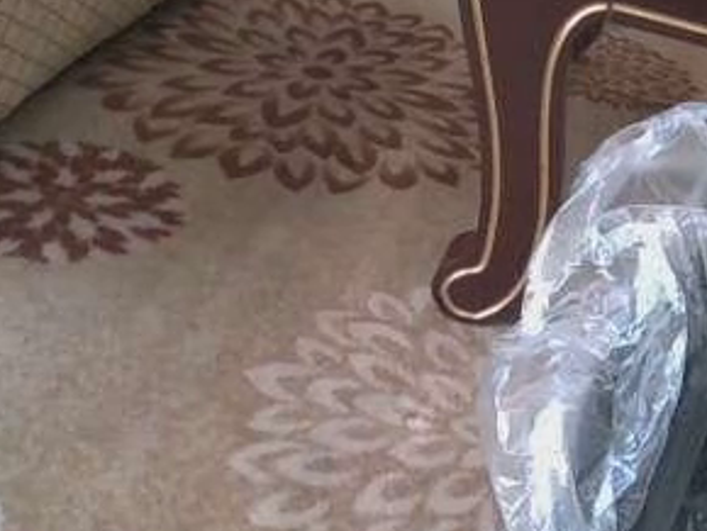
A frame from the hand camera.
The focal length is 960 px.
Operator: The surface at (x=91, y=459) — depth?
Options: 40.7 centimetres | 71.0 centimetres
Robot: 71.0 centimetres
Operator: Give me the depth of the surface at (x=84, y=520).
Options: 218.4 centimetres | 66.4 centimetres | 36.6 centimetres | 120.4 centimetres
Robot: 66.4 centimetres
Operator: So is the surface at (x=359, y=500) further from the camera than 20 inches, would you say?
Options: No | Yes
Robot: Yes
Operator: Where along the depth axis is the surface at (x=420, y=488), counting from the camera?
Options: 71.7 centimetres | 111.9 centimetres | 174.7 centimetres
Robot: 71.7 centimetres
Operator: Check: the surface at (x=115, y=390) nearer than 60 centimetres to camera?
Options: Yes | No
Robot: No
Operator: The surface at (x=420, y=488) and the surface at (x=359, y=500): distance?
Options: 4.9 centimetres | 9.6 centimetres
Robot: 4.9 centimetres
